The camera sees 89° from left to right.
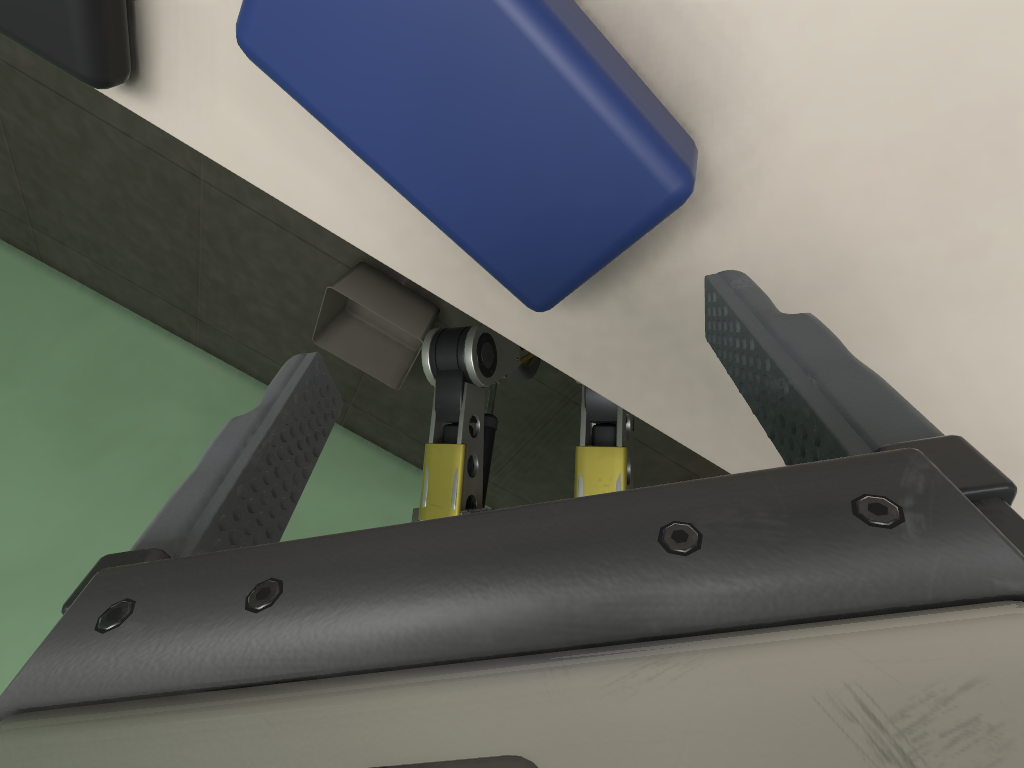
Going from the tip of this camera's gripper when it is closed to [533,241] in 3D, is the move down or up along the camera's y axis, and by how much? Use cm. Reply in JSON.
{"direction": "up", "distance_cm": 5.2}

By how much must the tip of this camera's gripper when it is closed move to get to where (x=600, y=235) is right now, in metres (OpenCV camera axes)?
(0.038, -0.052, 0.069)

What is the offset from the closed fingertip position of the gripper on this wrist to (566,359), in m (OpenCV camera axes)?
(0.036, -0.004, 0.189)

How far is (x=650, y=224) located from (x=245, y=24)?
0.18 m

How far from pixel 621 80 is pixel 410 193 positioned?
9.9 centimetres

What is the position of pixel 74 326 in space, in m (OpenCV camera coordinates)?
(-1.383, -0.182, 1.642)

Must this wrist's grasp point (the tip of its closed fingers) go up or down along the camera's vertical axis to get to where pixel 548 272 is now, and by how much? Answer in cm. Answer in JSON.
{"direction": "up", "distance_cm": 4.0}

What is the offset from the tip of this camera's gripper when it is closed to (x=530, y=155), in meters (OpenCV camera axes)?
(0.008, -0.079, 0.055)

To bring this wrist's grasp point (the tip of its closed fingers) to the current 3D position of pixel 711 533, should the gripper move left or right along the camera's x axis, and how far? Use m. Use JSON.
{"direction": "right", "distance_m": 0.023}

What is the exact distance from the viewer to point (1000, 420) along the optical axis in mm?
283

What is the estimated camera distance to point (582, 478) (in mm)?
683

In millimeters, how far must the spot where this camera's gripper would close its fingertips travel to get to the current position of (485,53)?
113

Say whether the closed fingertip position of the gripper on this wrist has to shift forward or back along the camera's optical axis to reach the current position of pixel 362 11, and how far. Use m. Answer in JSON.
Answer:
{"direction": "forward", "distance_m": 0.037}

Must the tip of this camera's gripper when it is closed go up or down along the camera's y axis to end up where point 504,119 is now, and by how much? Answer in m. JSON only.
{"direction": "up", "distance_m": 0.090}

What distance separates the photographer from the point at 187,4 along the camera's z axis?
255 mm

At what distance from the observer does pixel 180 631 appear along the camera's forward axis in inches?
2.45

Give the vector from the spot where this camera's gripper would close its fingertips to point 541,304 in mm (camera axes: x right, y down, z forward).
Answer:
(15, -27, 103)

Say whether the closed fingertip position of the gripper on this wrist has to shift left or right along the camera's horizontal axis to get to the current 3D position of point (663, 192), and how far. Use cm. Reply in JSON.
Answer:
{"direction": "right", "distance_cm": 6.0}

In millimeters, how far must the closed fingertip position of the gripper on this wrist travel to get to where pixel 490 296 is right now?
177

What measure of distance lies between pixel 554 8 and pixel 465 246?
0.325 ft
